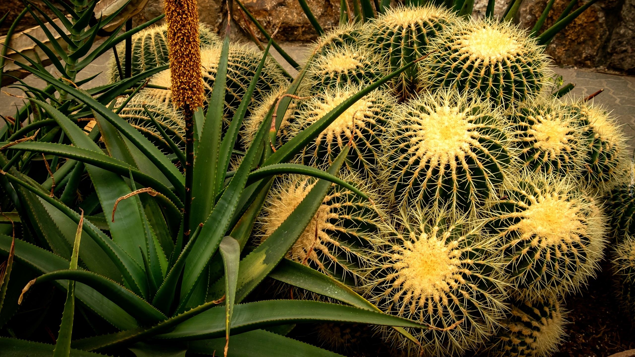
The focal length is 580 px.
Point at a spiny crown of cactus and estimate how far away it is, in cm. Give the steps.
Pixel: (437, 281)
Edge pixels: (402, 211), (472, 345)
Size in the image = √((472 - 402)² + (345 - 211)²) = 151 px
True size ≈ 32.4 cm
Distance = focal length · true size / size in the image = 580 · 32.4 / 151 = 124.5 cm
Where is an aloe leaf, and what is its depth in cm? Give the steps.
Pixel: (278, 317)
Edge pixels: (154, 336), (423, 324)
Size in the image = √((423 - 154)² + (336 - 324)²) = 269 px
True size ≈ 47.4 cm
Distance = focal length · true size / size in the image = 580 · 47.4 / 269 = 102.2 cm
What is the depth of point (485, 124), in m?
1.374
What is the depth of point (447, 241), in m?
1.275
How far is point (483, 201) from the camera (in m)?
1.352
